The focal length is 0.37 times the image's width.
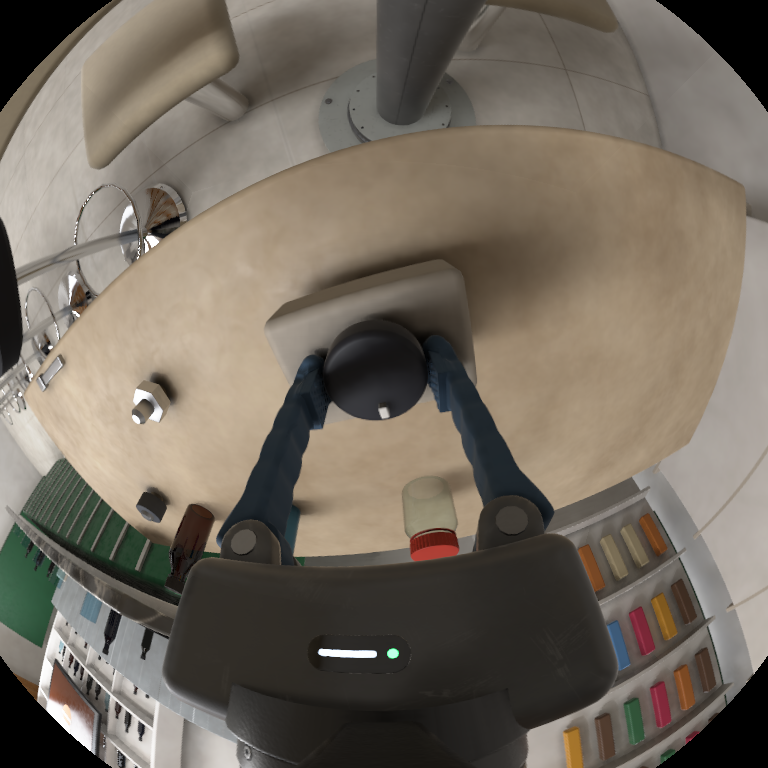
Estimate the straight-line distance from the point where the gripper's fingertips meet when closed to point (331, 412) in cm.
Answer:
5.0

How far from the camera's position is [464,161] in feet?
0.547

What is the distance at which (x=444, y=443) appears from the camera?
32.5 centimetres

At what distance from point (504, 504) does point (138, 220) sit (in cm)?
109.8

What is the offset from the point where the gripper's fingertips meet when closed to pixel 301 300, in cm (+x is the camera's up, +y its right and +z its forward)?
(4.8, -5.2, 0.7)

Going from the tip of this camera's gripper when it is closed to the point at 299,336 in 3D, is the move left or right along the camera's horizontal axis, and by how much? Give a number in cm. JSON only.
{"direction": "left", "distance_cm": 4.7}

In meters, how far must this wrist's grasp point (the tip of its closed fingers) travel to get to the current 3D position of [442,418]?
0.152

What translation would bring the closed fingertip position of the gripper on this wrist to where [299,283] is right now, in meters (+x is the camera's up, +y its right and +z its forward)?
(0.075, -0.066, 0.044)

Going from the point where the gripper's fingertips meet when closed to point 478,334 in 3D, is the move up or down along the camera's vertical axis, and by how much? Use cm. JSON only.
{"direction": "up", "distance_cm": 3.7}

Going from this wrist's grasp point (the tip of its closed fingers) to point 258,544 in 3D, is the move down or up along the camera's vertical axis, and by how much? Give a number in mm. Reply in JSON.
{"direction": "down", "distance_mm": 55}

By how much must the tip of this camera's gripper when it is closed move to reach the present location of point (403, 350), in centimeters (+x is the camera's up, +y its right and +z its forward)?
(0.8, 1.5, -3.0)

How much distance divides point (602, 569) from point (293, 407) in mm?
1818

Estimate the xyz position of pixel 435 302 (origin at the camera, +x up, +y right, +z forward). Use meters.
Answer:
(0.047, 0.030, 0.158)

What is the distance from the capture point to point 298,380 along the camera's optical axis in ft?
0.518

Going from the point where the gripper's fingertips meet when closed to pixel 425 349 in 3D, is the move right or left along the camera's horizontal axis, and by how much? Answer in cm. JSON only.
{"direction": "right", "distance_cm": 2.9}

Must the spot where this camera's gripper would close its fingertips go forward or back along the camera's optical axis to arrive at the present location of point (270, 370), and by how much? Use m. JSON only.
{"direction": "forward", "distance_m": 0.089}

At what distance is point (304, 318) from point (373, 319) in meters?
0.041

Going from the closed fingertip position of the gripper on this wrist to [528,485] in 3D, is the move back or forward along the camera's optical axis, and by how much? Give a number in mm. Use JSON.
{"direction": "back", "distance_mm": 102}

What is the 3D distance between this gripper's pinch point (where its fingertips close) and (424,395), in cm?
4.1

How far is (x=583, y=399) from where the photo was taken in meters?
0.297
